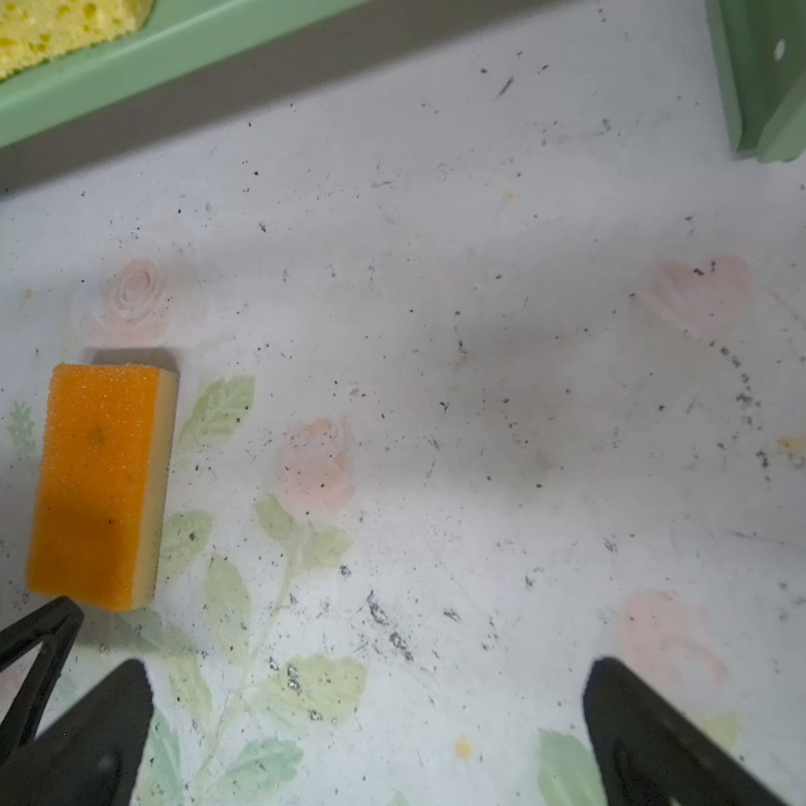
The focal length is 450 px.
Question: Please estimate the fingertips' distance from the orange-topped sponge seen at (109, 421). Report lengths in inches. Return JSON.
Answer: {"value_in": 7.9}

